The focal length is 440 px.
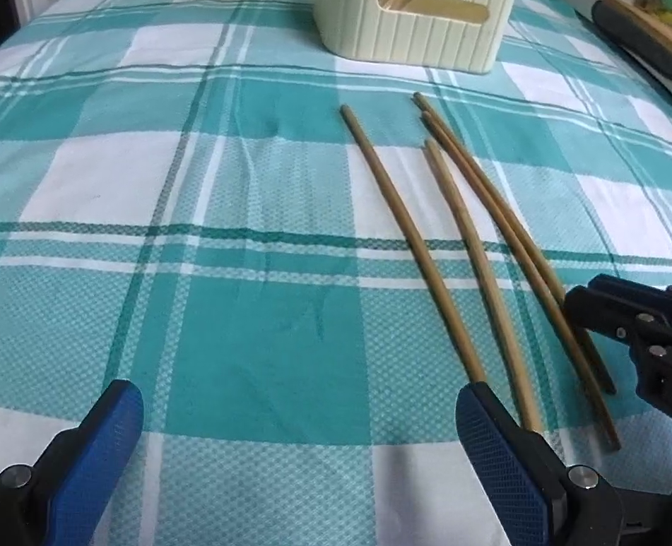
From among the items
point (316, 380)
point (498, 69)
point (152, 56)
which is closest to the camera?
point (316, 380)

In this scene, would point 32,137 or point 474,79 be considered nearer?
point 32,137

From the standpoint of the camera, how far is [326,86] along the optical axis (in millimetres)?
292

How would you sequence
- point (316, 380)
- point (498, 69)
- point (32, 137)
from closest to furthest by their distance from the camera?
point (316, 380)
point (32, 137)
point (498, 69)

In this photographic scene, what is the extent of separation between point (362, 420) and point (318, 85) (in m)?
0.235

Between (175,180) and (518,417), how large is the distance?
0.197m

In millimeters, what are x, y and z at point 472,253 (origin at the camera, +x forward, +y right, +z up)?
(205, 66, 9)

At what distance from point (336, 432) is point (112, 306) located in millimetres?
103

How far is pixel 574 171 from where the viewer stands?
0.915 feet

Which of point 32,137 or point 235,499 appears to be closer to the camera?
point 235,499

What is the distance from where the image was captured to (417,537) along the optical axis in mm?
126

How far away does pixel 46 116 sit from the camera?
9.41 inches

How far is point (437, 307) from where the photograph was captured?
0.616 feet

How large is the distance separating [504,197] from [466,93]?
0.125 meters

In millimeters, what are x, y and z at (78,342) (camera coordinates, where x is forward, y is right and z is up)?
(150, -102, -28)

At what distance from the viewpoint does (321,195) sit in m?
0.221

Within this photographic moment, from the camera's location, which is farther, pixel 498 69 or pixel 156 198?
pixel 498 69

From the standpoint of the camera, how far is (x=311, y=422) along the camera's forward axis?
0.148 meters

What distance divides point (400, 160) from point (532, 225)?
86mm

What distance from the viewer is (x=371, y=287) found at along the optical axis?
18.9 cm

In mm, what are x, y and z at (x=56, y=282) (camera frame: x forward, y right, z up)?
(165, -124, -4)

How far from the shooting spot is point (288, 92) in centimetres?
28.0
